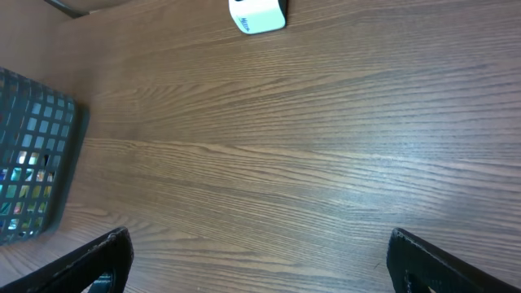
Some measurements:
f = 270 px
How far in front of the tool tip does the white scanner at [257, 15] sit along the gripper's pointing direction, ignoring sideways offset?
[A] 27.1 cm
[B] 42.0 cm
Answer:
B
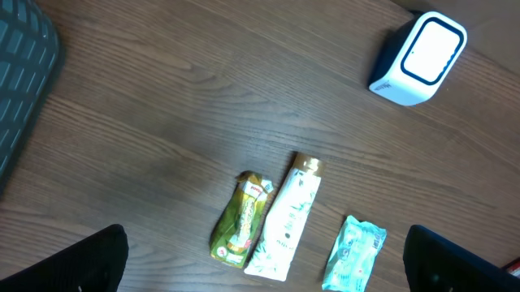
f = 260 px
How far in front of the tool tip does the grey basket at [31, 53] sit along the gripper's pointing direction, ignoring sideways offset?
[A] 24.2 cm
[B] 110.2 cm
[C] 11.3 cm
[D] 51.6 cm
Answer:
A
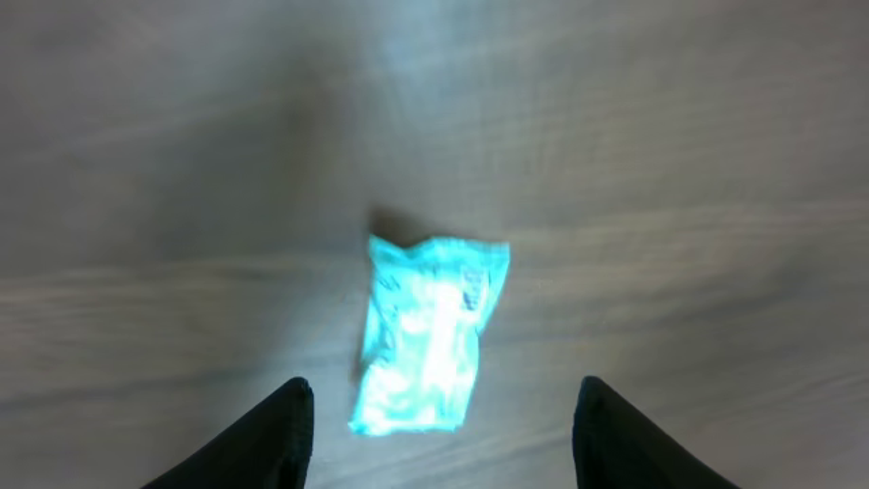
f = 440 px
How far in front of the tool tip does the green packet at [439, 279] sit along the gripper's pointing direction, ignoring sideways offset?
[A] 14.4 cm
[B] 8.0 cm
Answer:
A
